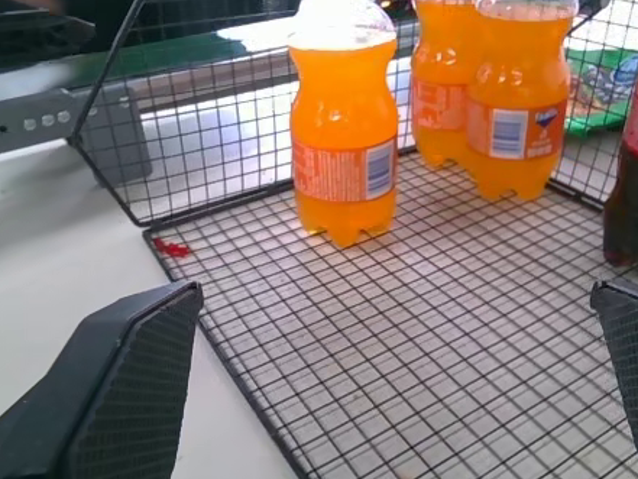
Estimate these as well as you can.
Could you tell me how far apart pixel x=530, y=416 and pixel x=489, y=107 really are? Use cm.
19.7 centimetres

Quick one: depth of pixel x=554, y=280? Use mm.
315 millimetres

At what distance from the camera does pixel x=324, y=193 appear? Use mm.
330 millimetres

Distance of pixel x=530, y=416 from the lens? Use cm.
23.7 centimetres

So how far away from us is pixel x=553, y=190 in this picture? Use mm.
396 millimetres

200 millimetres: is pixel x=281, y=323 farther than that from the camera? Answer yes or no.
yes

